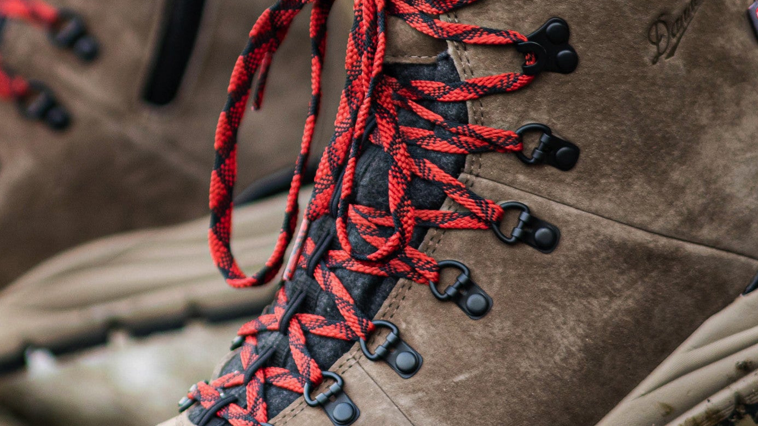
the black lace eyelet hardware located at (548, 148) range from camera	20 inches.
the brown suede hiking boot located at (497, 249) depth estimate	20 inches.
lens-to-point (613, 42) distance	20 inches.
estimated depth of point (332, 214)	21 inches.
